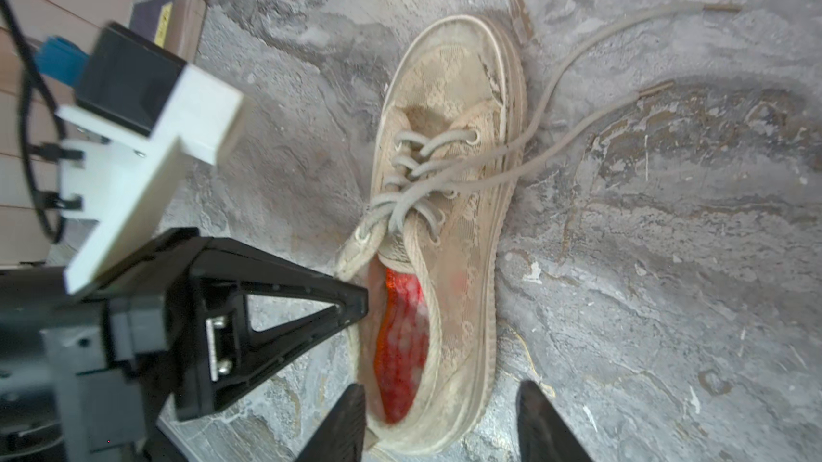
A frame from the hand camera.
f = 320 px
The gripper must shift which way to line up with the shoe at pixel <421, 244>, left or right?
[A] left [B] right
[A] left

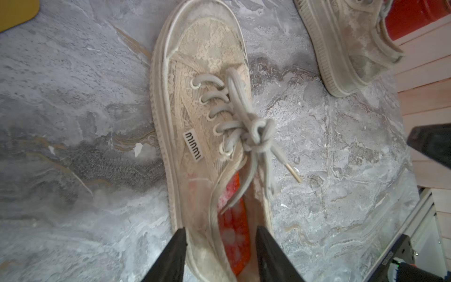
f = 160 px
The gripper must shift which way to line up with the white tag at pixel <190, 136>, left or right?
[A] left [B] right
[A] left

